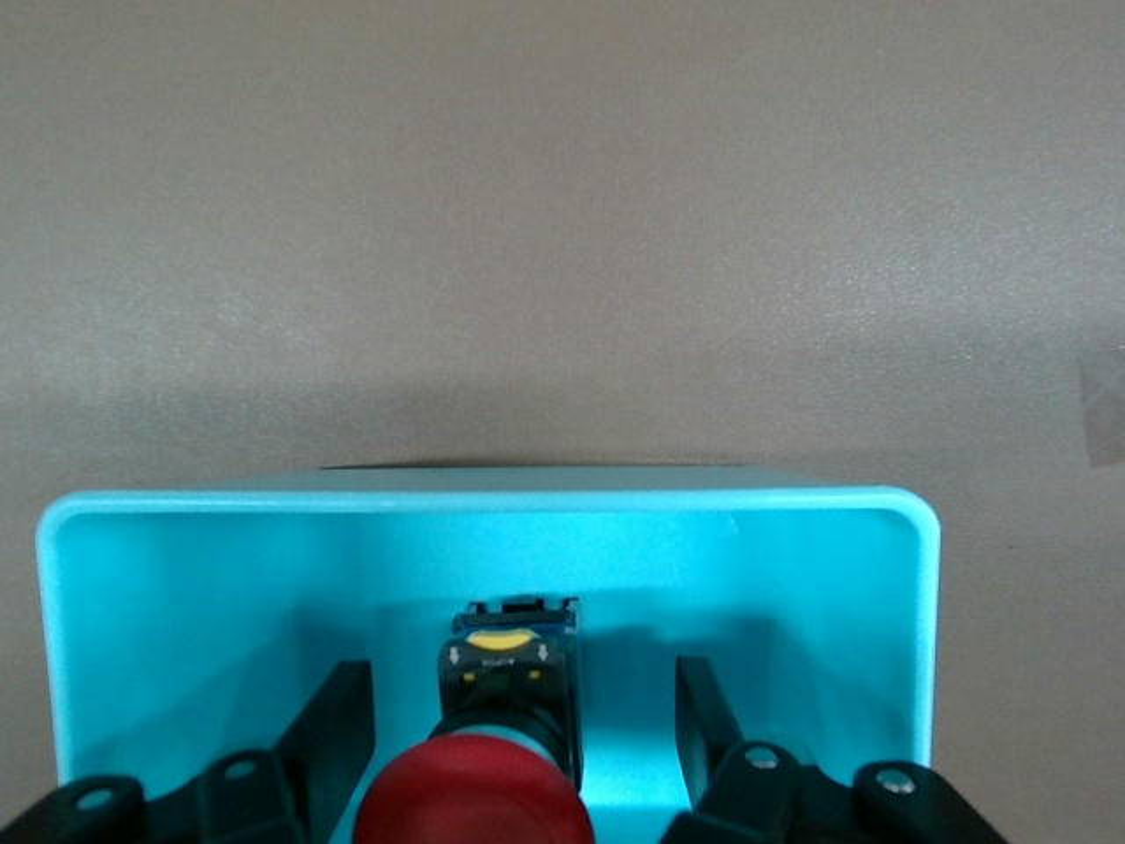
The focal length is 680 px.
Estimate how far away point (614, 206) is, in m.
0.169
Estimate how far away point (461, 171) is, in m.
0.170
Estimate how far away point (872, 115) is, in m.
0.164
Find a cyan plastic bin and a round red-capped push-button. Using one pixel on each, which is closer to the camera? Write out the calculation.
Cyan plastic bin: pixel (141, 581), depth ~ 12.4 cm
Round red-capped push-button: pixel (470, 795), depth ~ 9.9 cm
Compare the depths: 9.9 < 12.4
Closer to the camera: round red-capped push-button
